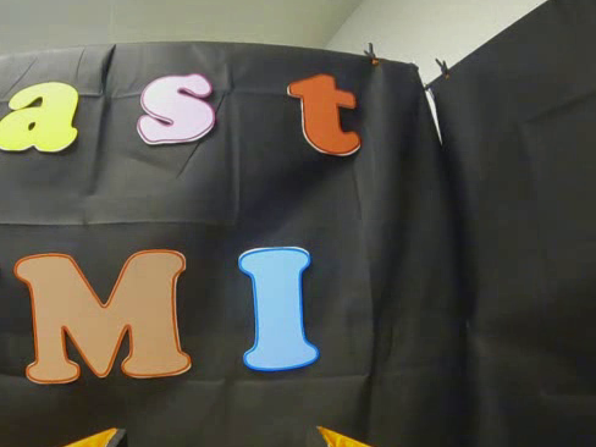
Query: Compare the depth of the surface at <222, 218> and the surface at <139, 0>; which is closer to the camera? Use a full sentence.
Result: Between the surface at <222, 218> and the surface at <139, 0>, the one more in the foreground is the surface at <222, 218>.
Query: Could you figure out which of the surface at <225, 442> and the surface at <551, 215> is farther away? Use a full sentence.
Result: For the surface at <225, 442> versus the surface at <551, 215>, the deeper object is the surface at <551, 215>.
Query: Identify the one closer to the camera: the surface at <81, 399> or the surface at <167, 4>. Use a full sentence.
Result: The surface at <81, 399> and the surface at <167, 4> differ in depth, and the closer of them is the surface at <81, 399>.
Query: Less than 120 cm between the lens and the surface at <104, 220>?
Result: yes
